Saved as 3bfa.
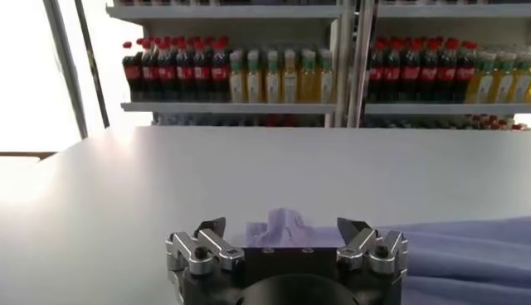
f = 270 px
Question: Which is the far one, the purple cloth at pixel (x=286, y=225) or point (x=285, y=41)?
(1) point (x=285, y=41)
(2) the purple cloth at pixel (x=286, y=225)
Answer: 1

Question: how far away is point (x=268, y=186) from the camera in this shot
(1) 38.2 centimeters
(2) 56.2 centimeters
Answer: 1

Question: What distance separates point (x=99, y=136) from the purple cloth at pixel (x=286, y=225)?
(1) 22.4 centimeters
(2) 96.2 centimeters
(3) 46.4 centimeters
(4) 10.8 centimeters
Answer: 3

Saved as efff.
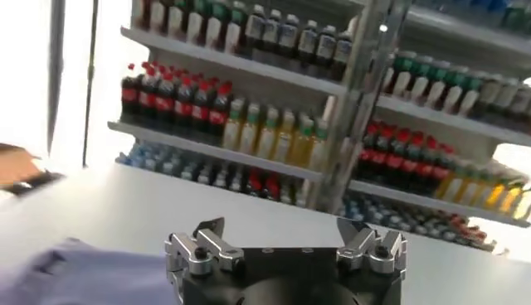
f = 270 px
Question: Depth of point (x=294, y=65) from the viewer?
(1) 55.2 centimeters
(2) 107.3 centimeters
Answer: 2

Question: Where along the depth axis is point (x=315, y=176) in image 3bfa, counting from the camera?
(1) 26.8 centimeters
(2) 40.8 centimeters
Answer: 2

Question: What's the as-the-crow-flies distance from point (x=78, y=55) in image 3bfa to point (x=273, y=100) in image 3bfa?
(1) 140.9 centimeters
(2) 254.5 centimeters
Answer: 1

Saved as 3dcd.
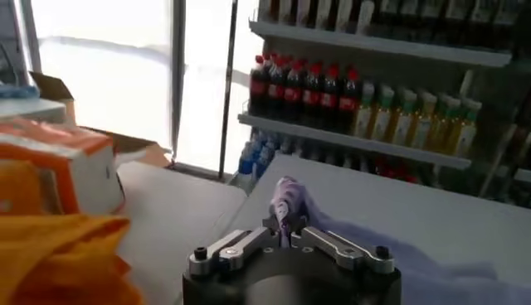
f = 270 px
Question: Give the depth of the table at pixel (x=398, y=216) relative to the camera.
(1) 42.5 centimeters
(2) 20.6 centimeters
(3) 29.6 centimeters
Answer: 1

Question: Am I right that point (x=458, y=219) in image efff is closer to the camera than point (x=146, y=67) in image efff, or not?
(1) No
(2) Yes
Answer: 1

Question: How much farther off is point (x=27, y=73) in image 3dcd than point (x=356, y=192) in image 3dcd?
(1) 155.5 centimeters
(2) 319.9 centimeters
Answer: 1

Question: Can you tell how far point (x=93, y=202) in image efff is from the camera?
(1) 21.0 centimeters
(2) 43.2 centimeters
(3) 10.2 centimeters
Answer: 2

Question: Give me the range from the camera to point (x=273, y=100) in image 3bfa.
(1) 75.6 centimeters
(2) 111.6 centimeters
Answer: 2

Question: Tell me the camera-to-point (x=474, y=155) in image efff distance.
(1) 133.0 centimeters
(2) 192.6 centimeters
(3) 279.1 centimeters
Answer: 1

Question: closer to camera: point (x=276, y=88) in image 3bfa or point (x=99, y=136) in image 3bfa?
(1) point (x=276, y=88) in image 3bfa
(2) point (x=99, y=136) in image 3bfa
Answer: 2

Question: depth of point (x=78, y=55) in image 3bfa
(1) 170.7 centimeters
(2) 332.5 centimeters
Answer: 1

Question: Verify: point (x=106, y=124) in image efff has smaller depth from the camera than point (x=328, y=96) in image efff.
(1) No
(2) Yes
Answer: 2

